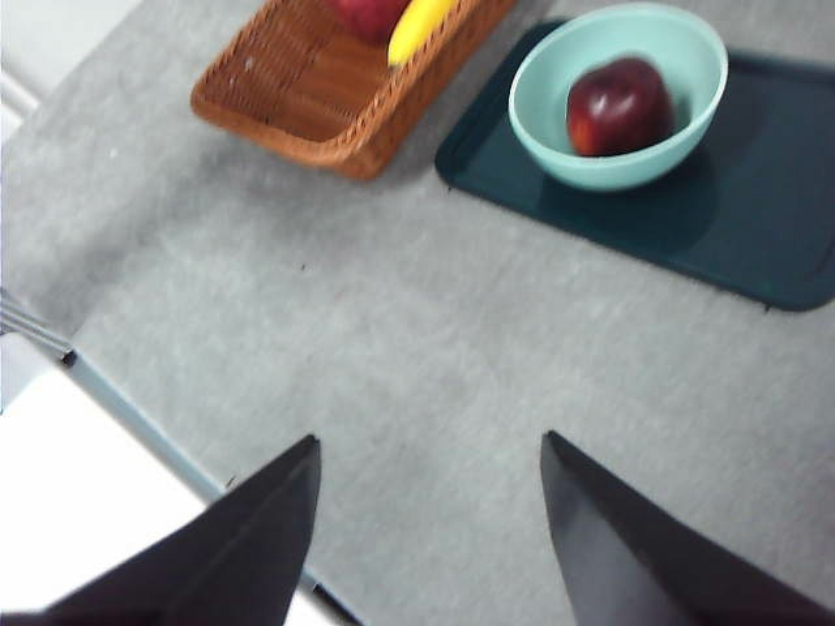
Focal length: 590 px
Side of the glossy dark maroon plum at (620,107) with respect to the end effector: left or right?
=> right
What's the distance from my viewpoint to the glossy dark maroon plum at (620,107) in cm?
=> 33.7
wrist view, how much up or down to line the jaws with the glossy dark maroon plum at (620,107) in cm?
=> up: 5.9
